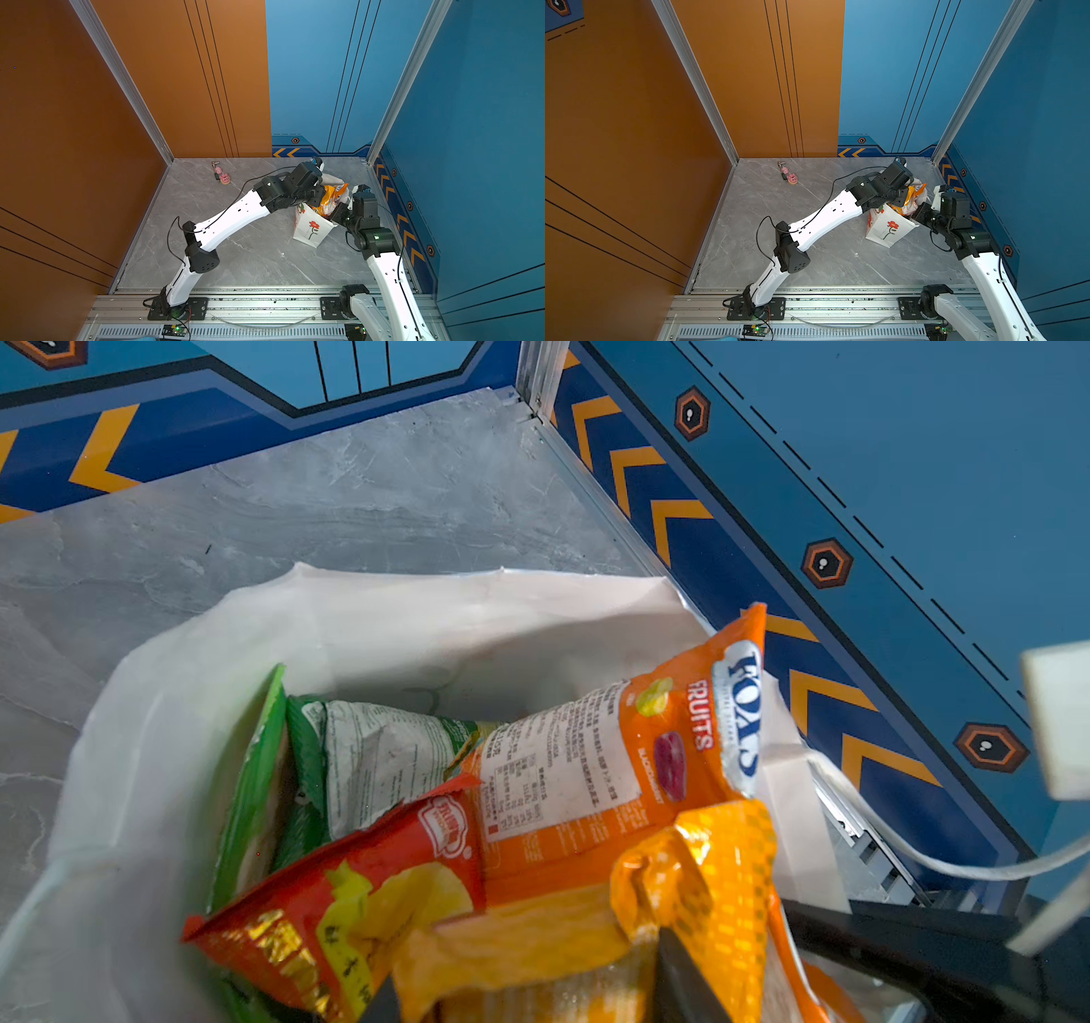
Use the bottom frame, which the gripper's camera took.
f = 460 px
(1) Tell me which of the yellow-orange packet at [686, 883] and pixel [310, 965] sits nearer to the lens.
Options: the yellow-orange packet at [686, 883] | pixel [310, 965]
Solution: the yellow-orange packet at [686, 883]
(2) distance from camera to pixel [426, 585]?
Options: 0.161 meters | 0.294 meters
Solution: 0.161 meters
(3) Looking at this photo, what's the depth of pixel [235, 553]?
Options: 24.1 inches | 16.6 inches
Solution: 16.6 inches
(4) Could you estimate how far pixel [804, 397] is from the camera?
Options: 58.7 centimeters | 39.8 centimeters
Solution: 39.8 centimeters
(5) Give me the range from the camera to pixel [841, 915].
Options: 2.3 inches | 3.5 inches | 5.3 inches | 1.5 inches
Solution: 5.3 inches
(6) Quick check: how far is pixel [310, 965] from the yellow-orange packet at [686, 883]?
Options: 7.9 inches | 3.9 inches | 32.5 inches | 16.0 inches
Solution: 3.9 inches
